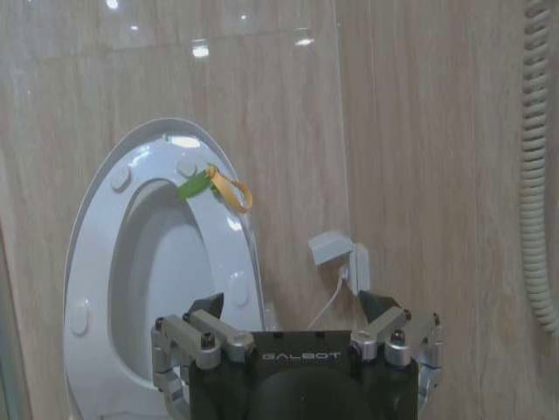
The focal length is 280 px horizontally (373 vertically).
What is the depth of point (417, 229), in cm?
52.6
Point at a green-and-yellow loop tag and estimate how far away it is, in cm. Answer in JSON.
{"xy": [210, 177], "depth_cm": 53.4}
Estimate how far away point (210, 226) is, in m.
0.55
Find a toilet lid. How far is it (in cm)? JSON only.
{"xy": [150, 253], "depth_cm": 61.5}
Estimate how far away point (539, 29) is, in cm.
25.1
